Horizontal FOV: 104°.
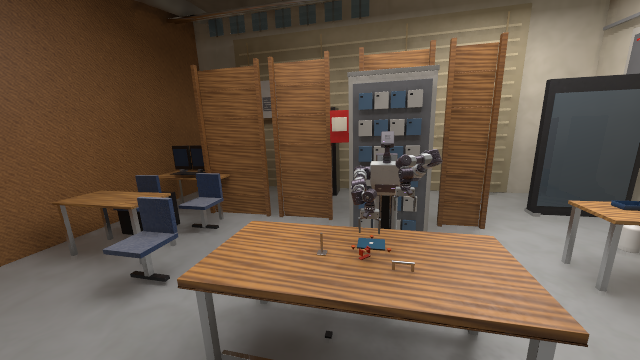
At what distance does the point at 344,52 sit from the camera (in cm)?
517.2

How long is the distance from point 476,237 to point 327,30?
497.8 cm

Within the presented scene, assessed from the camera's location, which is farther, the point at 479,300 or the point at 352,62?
the point at 352,62

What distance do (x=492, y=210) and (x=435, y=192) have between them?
4.130 ft

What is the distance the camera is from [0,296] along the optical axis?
243.7 cm

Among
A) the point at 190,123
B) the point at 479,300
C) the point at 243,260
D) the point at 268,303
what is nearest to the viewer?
the point at 479,300

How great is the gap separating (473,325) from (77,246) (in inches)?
183.66

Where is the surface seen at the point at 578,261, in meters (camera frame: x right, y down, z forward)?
(2.785, 0.878, 2.686)

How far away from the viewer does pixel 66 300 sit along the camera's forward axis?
2.347m

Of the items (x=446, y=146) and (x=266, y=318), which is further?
(x=446, y=146)

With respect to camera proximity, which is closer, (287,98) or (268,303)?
(268,303)

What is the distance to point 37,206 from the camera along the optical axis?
330.0 cm

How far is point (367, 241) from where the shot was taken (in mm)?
1693

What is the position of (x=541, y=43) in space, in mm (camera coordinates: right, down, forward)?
(4017, -2476, 4522)

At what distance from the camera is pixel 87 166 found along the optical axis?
3855mm

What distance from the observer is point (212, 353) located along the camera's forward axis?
1505 millimetres

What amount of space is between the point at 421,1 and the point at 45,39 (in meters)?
6.024

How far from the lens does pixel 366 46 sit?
16.573ft

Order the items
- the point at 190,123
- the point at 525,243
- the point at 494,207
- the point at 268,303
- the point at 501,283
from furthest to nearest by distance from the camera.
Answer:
the point at 190,123 → the point at 494,207 → the point at 525,243 → the point at 268,303 → the point at 501,283

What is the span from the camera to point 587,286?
2.292 m

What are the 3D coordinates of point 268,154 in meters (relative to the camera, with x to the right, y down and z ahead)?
(-1.256, -0.622, 6.081)

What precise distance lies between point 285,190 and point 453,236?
9.530ft

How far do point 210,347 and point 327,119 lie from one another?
3.016 meters
